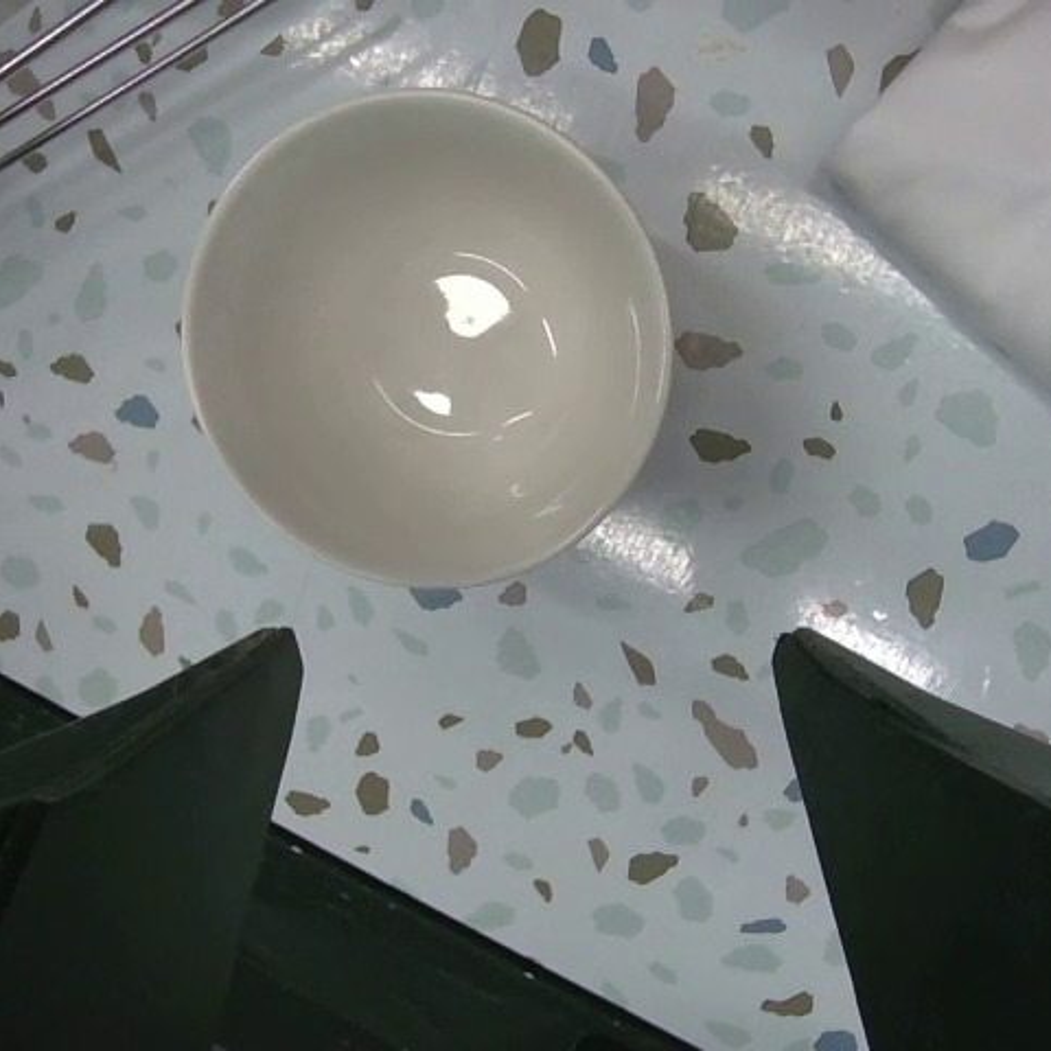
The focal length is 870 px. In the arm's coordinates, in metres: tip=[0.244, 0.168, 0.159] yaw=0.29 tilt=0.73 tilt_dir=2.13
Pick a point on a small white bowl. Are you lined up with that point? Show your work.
Small white bowl: at (428, 316)
Where the gripper would land if it went straight down: (640, 516)
Offset right in the picture: about -0.059 m
Offset up in the picture: about 0.065 m
Picture right, in the arm's axes = (cos(yaw), sin(yaw)) = (cos(0.29), sin(0.29)) = (0.958, 0.286)
Picture up, in the arm's axes = (-sin(yaw), cos(yaw)) = (-0.286, 0.958)
Move = offset right * picture right + offset up * picture up = -0.059 * (0.958, 0.286) + 0.065 * (-0.286, 0.958) = (-0.075, 0.045) m
New position = tip + move = (0.244, 0.168) + (-0.075, 0.045) = (0.169, 0.213) m
Distance to move = sqrt((-0.075)^2 + 0.045^2) = 0.087 m
Lined up (within 0.02 m)? 0.087 >= 0.02, so no
